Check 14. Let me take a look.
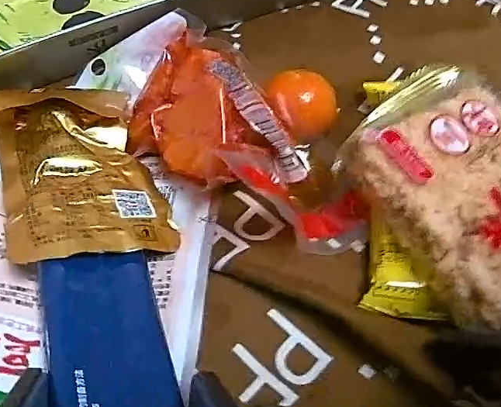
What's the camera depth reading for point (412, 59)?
25.6 cm
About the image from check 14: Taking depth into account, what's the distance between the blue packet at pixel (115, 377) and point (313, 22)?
20.6 cm
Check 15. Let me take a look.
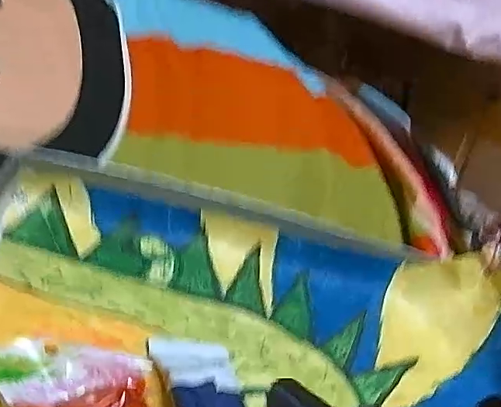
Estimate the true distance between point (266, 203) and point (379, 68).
51.0 cm
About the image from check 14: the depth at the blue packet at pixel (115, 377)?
14.6 cm
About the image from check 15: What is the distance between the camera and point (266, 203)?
41.7 cm
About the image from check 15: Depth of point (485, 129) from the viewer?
69.4 cm
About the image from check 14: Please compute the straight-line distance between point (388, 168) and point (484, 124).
4.5 cm
